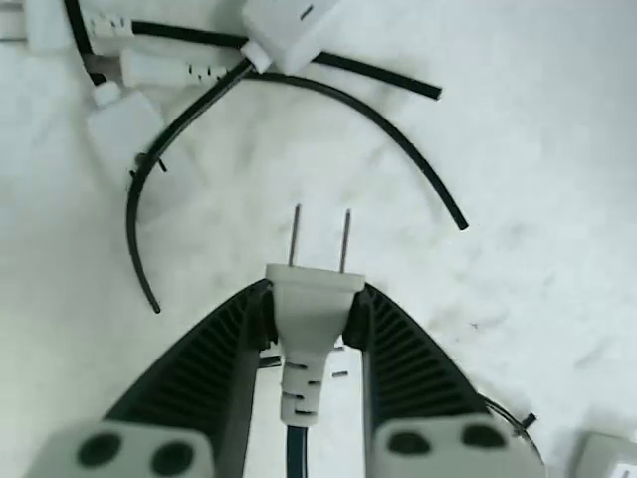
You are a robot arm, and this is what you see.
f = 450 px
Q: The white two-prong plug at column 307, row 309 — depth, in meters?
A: 0.130
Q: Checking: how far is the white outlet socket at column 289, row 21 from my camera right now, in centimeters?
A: 17.2
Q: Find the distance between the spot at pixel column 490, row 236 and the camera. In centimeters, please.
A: 20.6
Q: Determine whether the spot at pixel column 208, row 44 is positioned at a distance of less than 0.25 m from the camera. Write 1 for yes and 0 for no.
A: 1
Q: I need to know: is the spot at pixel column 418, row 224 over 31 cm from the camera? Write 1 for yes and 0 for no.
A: 0
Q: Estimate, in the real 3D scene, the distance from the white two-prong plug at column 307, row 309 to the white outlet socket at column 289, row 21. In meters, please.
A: 0.112
